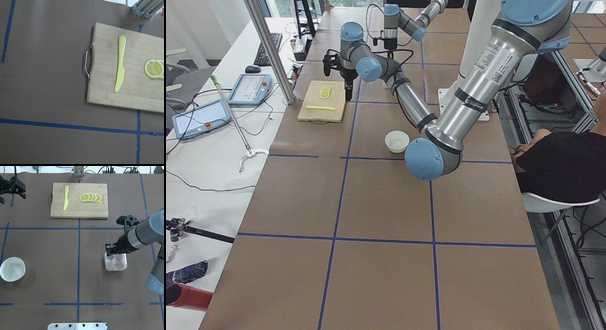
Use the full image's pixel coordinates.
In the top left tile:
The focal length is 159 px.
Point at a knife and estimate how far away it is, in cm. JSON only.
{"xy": [120, 64], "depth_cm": 46.8}
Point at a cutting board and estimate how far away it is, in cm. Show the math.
Pixel: (155, 95)
Opposite edges: (132, 108), (142, 33)
Apparent size = √((142 - 132)² + (108 - 33)²) = 76 px
Actual size ≈ 24.2 cm
Depth = focal length · actual size / apparent size = 159 · 24.2 / 76 = 50.6 cm
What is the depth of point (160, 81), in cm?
49.2
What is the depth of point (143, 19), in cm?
53.2
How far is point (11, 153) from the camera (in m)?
0.38
